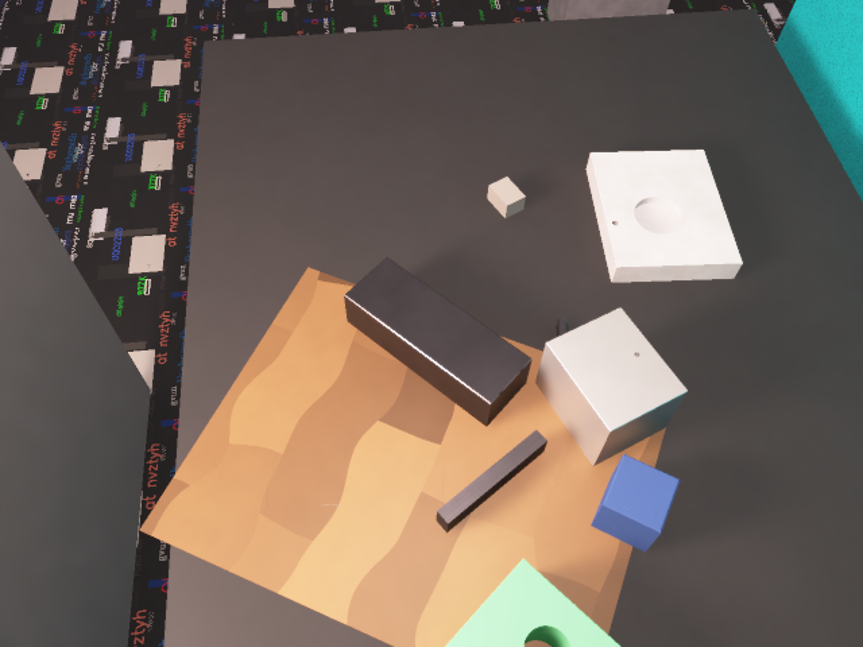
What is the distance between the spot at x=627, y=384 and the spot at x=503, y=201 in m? 0.245 m
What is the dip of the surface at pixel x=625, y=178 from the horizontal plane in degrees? 0°
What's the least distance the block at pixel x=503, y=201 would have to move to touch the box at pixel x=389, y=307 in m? 0.136 m
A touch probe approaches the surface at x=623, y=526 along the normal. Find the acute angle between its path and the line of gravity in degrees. 90°
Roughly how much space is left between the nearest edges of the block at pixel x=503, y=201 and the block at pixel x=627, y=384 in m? 0.170 m
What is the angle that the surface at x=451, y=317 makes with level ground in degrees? 0°
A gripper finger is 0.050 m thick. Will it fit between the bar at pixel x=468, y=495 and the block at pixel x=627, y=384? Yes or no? no
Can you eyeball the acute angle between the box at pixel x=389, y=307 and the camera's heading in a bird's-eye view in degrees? 51°
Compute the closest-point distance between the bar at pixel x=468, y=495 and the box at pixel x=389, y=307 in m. 0.033 m
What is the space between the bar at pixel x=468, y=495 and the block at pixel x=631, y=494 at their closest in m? 0.056 m
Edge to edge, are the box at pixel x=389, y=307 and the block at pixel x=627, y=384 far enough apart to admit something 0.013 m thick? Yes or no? no
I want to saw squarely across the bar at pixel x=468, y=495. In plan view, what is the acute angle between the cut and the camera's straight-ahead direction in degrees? 40°
